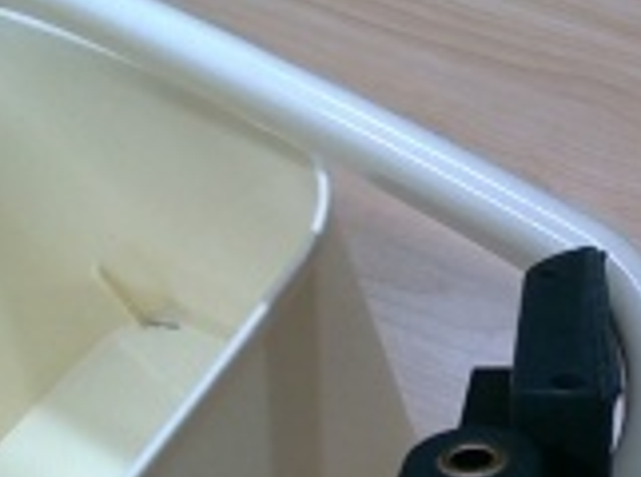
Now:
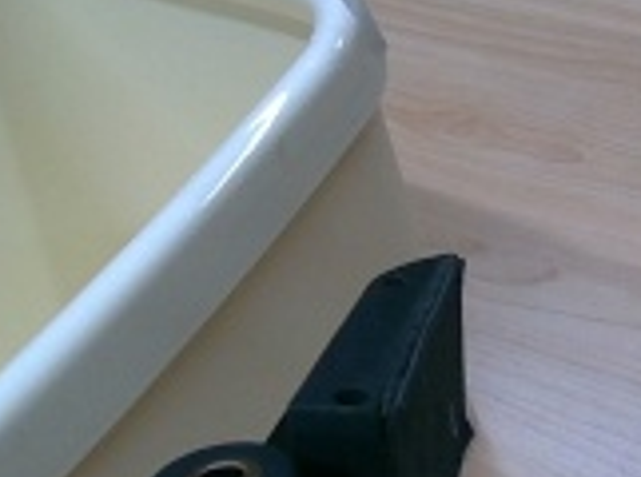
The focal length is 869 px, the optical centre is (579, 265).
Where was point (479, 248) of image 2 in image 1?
[442, 287]
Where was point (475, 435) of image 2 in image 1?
out of view
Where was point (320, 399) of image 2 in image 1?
on the gripper
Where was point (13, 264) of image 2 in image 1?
out of view
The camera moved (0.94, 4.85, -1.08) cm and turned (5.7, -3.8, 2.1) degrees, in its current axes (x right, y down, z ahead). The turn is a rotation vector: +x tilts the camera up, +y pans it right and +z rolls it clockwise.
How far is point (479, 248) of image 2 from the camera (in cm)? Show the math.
In image 1: (442, 287)
Lens distortion: small
With the camera's turn undone = (442, 287) rotated by (-5.7, 3.8, -2.1) degrees = (502, 377)
Disparity in y = 377 - 248 = 129 px
Pixels from centre = 377 - 265 = 112 px
Depth = (focal length * move down - pixels from centre * move ahead) / disparity = (869 * 4.85 - 112 * (-1.08)) / 129 = (4214.65 - (-120.96)) / 129 = 4335.61 / 129 = 33.6 cm
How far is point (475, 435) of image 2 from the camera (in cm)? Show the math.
In image 1: out of view, so can't triangulate
Depth: about 27.9 cm
